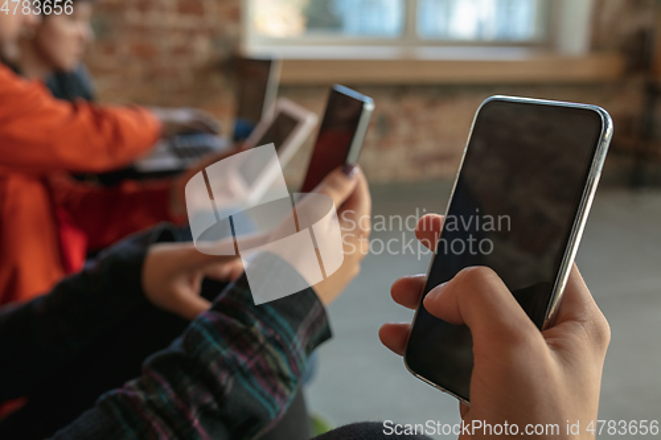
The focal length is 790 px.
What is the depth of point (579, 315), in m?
0.357
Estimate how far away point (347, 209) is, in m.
0.507
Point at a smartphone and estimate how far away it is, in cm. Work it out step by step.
Location: (513, 218)
Edges: (434, 385), (566, 105)
Span in the image = √((566 − 434)² + (385 − 105)²) = 310 px
Actual span ≈ 15.5 cm
Distance = focal length × actual span / span in the image = 790 × 15.5 / 310 = 39.5 cm
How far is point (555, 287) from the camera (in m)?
0.368
